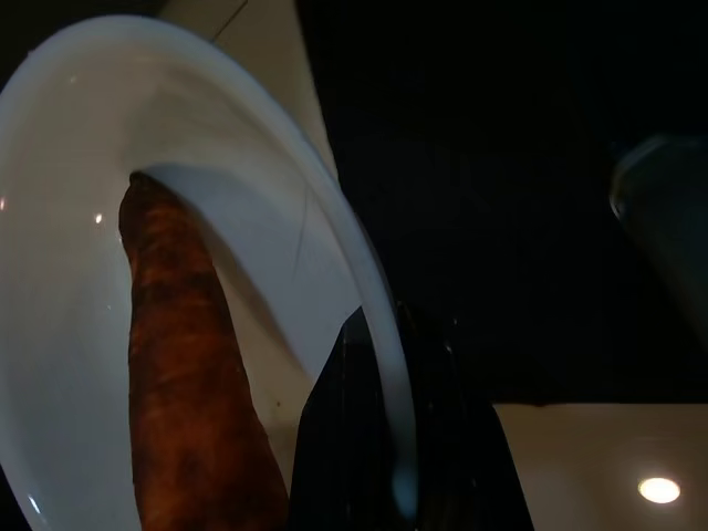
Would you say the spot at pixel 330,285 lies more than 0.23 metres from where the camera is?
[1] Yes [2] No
[2]
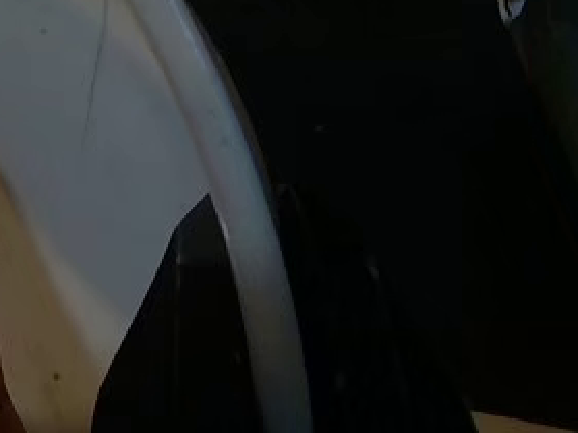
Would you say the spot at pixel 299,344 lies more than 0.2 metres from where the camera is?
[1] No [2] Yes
[1]
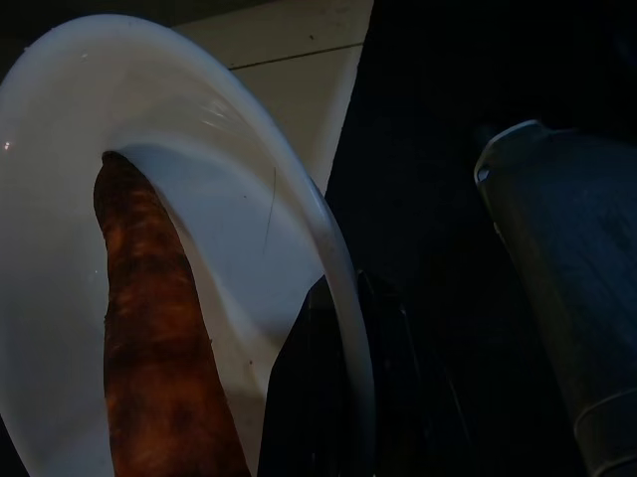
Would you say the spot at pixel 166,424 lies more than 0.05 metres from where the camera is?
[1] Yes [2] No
[1]
